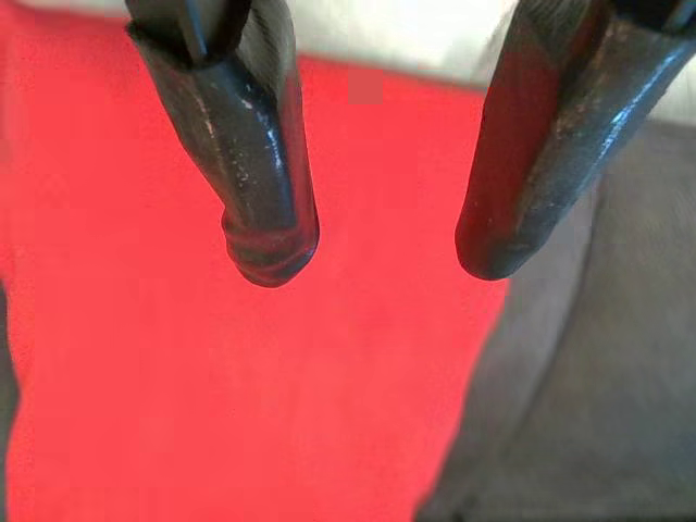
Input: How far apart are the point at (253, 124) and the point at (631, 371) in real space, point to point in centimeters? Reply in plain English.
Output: I get 51.9 cm.
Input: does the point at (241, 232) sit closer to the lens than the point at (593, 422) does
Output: yes
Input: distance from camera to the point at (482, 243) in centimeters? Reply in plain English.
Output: Looks like 8.9 cm.
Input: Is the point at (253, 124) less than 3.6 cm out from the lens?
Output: no
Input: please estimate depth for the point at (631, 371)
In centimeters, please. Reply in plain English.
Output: Approximately 45.1 cm.
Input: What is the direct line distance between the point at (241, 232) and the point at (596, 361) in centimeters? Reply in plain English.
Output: The distance is about 47.6 cm.
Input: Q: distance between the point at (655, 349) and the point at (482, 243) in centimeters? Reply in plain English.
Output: My estimate is 46.1 cm.
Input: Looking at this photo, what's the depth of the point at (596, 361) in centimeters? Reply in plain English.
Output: Looks like 44.6 cm.
